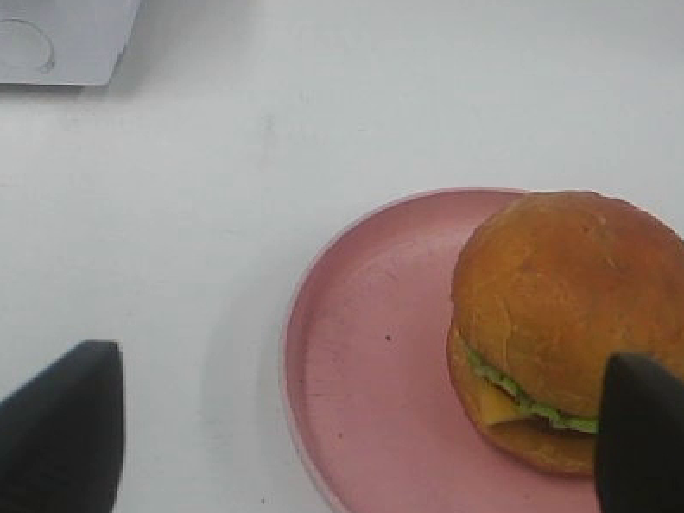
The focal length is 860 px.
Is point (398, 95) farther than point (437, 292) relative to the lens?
Yes

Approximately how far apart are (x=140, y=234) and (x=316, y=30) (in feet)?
0.668

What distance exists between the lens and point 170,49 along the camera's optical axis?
56.3cm

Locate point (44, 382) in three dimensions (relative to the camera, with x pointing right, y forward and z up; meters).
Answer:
(-0.034, 0.102, -0.014)

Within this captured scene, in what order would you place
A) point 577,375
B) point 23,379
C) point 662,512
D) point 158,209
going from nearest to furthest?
1. point 662,512
2. point 577,375
3. point 23,379
4. point 158,209

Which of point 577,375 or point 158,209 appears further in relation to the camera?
point 158,209

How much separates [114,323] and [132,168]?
107mm

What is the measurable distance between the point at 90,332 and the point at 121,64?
0.205 m

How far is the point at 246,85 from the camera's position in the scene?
0.540m

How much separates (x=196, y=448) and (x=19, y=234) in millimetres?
161

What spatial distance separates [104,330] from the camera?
0.425 m

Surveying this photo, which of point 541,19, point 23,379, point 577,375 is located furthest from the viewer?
point 541,19

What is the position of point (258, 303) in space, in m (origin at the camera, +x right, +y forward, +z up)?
(-0.042, 0.434, -0.023)

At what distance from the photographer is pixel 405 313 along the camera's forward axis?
0.419 meters

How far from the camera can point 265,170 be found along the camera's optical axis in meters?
0.493

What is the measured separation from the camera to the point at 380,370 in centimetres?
40.0

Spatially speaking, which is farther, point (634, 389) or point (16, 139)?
point (16, 139)

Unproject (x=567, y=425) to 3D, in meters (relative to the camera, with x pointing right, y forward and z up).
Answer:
(0.084, 0.327, -0.063)

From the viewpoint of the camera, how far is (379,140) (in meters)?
0.510

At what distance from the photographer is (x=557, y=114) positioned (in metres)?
0.526

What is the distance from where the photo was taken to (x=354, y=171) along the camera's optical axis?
0.493 m

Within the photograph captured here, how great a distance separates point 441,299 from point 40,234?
21.3cm

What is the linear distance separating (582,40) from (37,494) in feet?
1.798
